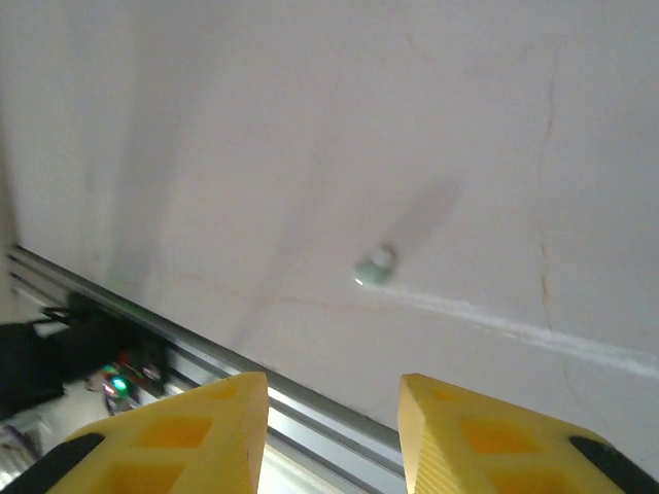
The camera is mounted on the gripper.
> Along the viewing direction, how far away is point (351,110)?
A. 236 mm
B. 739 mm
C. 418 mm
A. 236 mm
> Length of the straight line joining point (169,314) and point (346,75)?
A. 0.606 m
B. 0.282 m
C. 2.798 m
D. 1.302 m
B. 0.282 m
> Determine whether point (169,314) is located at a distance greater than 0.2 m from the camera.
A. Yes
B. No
A. Yes
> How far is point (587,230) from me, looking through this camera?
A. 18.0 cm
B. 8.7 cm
A. 18.0 cm
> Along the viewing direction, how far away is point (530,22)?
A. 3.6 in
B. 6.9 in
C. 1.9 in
B. 6.9 in
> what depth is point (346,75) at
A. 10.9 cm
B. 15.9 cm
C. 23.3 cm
C. 23.3 cm
